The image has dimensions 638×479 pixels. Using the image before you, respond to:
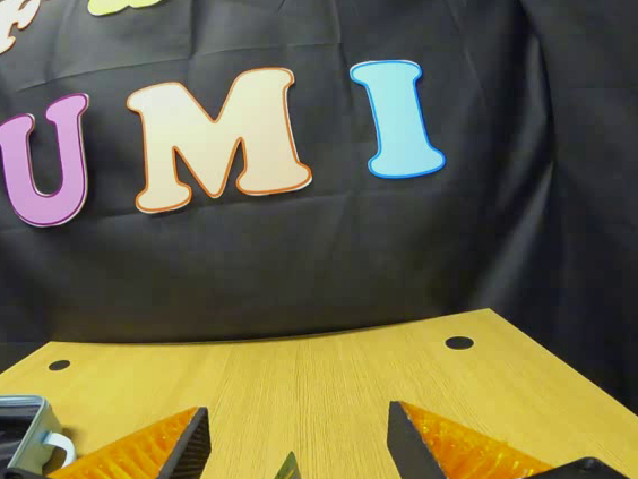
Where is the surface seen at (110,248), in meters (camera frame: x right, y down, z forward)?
(-0.463, 0.019, 0.713)

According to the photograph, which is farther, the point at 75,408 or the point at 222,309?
the point at 222,309

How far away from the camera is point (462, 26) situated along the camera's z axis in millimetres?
750

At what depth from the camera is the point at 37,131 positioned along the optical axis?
0.67 m

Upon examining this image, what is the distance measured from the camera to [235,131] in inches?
28.57

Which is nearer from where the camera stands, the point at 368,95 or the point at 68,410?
the point at 68,410

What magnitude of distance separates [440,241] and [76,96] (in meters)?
0.94

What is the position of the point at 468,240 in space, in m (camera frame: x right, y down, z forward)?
(0.339, 0.001, 0.773)

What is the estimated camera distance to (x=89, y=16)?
66.8 centimetres

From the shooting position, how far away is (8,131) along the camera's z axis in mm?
651

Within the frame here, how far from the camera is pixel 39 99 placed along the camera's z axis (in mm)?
663

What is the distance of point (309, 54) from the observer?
28.89 inches

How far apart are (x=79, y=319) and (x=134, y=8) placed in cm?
93.2

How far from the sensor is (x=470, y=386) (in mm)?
488

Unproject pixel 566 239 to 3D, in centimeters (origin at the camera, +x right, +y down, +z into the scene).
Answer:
(62.9, -0.7, 77.0)

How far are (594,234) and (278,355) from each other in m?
0.79

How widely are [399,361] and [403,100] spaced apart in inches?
24.05

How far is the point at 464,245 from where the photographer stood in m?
0.77

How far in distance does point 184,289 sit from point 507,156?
0.82 meters

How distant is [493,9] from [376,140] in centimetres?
64.0
